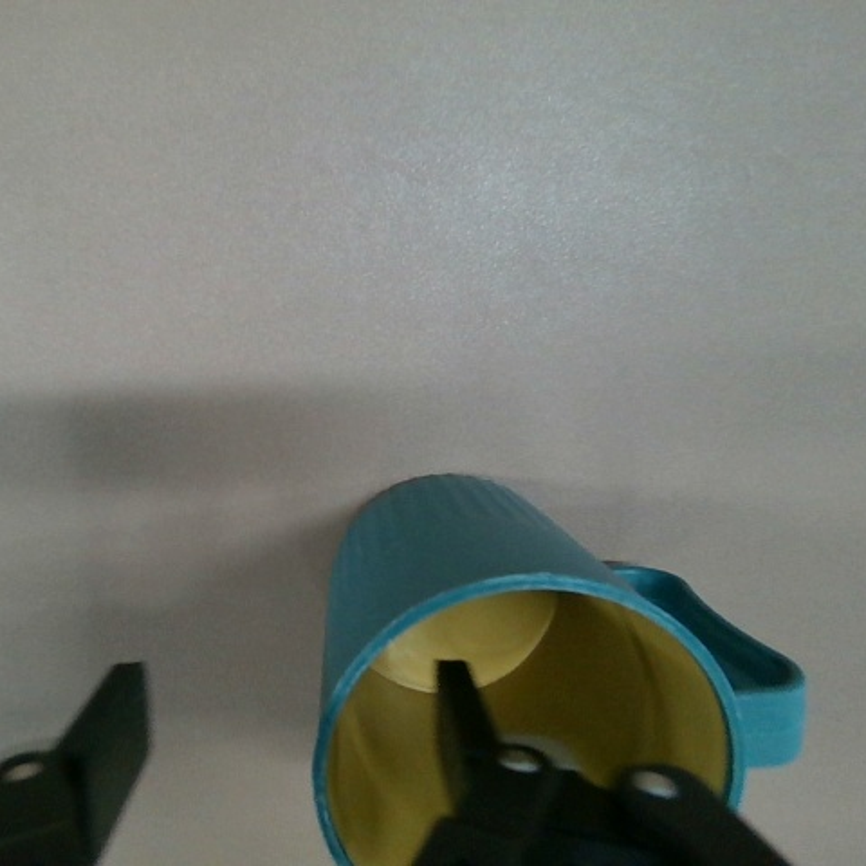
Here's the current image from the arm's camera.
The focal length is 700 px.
> Lateral offset direction of the handle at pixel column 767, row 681 relative to the TCP: left or right?
right
> Gripper vs the handle in the camera picture: move up or move down to point straight at it?
up
